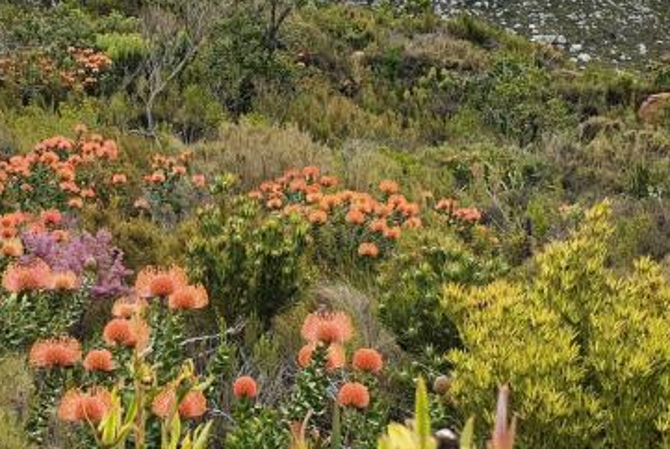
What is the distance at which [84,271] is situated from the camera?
135 inches

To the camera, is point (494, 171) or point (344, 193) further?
point (494, 171)

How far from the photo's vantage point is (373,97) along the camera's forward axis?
11.1m

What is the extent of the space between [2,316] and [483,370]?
67.4 inches

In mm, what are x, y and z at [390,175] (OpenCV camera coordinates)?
(438, -403, 6549)

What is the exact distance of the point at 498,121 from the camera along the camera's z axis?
33.2ft

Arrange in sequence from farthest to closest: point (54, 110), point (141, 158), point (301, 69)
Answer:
point (301, 69) > point (54, 110) > point (141, 158)

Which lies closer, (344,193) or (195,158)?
(344,193)

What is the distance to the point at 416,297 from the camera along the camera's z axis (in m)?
3.21

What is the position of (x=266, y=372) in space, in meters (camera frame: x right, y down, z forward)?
(-0.26, 0.56, 2.99)

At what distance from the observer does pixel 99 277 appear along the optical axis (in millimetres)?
3545

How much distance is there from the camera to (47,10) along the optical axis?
11.9m

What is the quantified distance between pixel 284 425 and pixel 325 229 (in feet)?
7.85

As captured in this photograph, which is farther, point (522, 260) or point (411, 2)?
point (411, 2)

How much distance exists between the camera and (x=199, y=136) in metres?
7.93

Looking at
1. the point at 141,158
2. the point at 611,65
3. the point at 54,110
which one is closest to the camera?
the point at 141,158

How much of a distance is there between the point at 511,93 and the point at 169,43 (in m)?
4.44

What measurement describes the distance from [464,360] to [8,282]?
5.01 feet

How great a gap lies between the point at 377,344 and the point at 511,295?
92 cm

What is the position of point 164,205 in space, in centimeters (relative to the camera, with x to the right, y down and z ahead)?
(-112, -13, 509)

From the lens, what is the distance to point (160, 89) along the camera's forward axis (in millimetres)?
8354

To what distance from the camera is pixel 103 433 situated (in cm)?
134

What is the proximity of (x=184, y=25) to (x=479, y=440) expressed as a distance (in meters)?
8.79
